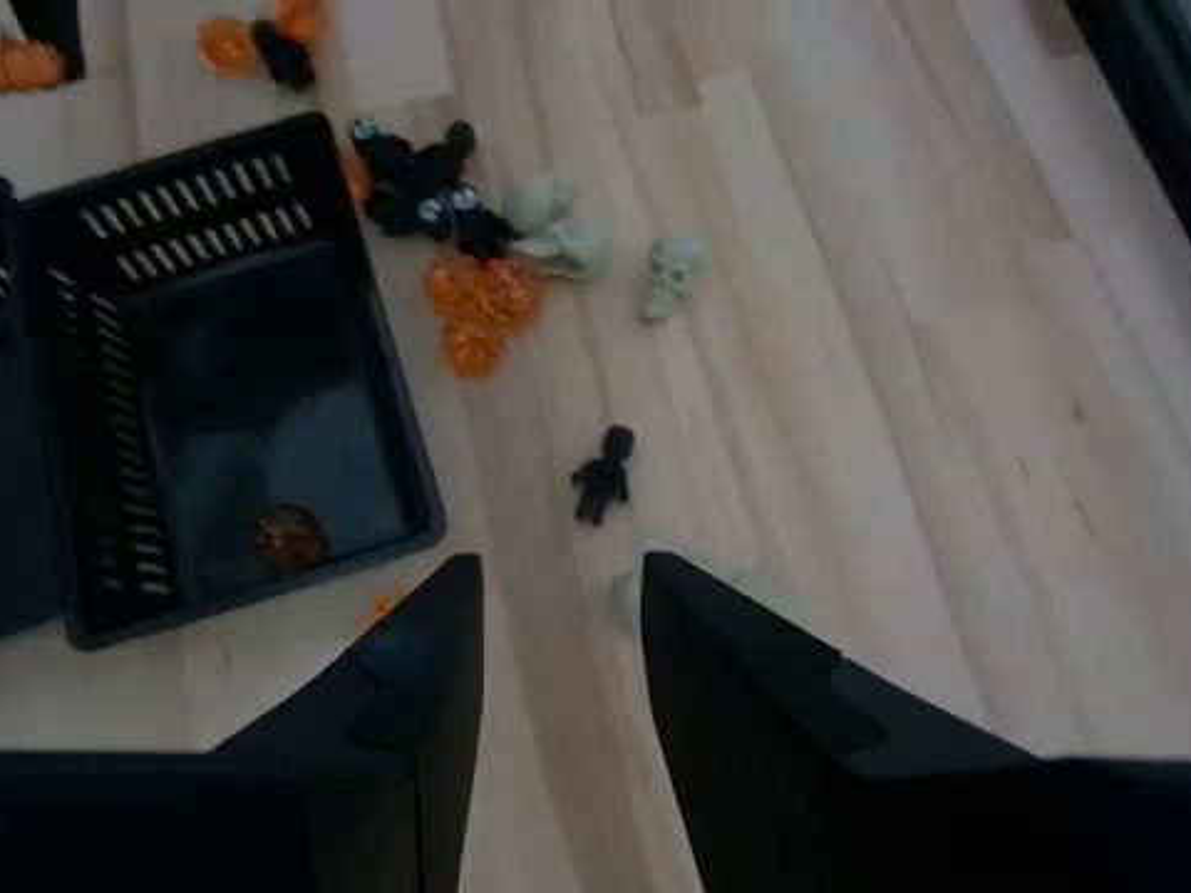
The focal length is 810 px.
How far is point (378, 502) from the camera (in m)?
0.286
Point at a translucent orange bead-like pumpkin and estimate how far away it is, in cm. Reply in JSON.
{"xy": [229, 50], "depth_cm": 34.2}
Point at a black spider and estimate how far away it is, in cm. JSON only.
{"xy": [599, 479], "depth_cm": 27.8}
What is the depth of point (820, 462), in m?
0.284
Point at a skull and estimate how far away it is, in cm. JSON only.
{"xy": [676, 251], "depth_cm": 29.5}
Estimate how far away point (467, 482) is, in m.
0.289
